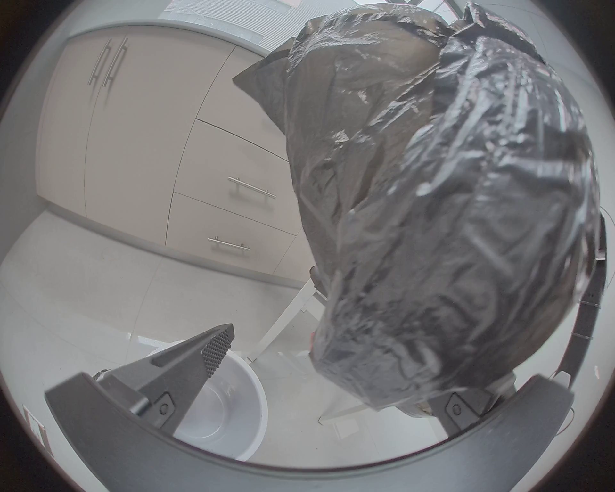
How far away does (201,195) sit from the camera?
17.44 inches

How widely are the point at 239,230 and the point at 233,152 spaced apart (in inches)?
10.17

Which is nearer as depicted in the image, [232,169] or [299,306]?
[299,306]

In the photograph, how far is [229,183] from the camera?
17.68 inches

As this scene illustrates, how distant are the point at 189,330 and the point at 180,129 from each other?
0.60 metres

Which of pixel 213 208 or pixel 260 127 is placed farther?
pixel 213 208

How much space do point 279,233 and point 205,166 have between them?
33.7 cm

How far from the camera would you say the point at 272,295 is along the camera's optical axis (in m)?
0.79

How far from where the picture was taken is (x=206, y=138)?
35.3cm

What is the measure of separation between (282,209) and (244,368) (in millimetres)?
465

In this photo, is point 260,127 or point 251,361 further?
point 251,361

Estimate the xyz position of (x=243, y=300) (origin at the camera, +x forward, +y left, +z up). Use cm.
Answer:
(66.7, 27.4, -23.2)

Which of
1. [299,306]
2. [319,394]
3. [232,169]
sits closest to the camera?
[299,306]

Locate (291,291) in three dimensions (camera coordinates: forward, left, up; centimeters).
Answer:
(88.4, 8.7, -24.7)

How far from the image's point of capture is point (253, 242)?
0.60 m

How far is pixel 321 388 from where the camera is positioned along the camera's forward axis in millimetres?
516

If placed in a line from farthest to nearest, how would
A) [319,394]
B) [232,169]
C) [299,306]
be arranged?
[319,394], [232,169], [299,306]

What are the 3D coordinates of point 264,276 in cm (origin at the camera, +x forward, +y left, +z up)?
(79.6, 21.3, -14.9)

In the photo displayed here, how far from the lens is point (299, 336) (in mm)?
674

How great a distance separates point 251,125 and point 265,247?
0.42 metres

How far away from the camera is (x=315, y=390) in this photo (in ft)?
1.63

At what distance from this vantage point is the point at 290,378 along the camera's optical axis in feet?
1.63

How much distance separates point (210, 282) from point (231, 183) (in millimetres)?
429
